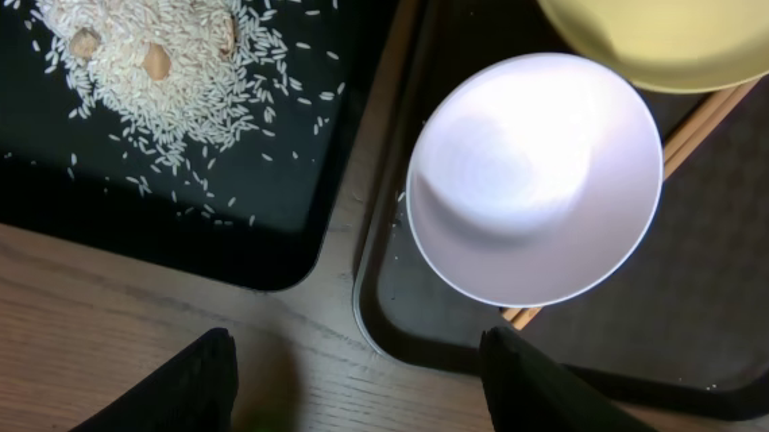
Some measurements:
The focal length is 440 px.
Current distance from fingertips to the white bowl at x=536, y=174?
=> About 7.3 inches.
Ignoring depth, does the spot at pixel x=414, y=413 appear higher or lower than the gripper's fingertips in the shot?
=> Lower.
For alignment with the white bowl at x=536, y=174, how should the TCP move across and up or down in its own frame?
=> Right 4.0 inches, down 1.0 inches.
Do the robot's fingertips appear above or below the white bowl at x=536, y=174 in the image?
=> Below.
